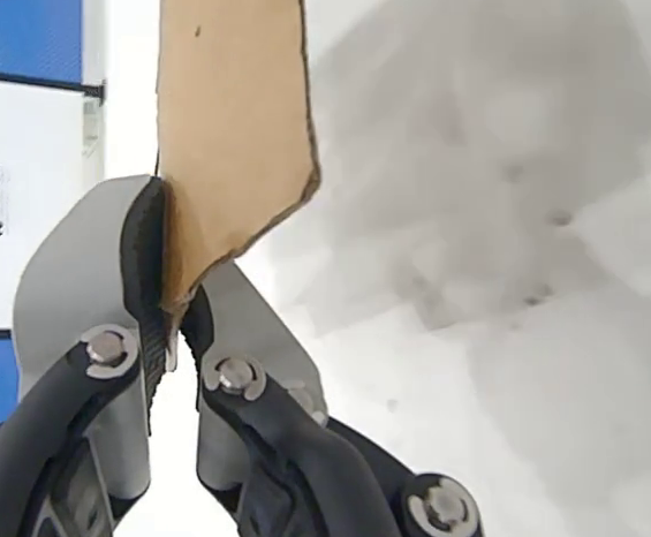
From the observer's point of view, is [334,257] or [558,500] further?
[334,257]

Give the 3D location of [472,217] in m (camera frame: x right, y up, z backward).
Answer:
(0.042, 0.015, -0.178)

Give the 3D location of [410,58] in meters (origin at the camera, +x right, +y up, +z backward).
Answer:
(0.029, 0.072, -0.198)

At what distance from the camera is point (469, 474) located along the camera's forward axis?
0.18 meters

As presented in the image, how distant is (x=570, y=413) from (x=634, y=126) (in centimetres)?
6.9

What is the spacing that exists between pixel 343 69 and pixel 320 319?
0.333ft

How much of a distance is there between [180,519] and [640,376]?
0.950 ft

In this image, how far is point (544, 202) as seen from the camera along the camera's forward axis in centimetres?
16.0

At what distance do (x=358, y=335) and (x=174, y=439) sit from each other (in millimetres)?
190

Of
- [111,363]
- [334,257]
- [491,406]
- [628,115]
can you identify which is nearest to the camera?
[111,363]

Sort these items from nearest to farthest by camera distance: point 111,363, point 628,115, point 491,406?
1. point 111,363
2. point 628,115
3. point 491,406

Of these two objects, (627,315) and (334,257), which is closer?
(627,315)

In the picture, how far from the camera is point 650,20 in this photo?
0.14 metres

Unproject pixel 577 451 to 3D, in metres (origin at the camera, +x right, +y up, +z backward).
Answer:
(0.059, -0.043, -0.152)

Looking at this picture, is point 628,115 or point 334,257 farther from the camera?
point 334,257

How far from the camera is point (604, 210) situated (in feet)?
0.49

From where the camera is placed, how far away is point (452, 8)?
0.603 ft

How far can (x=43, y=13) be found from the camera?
2676mm

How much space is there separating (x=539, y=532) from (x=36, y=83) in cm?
305.1

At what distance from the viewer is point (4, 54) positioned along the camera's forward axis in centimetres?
252.8

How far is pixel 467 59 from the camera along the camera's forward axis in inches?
7.07

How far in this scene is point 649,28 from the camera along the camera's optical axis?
0.14 metres

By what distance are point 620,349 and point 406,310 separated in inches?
2.63
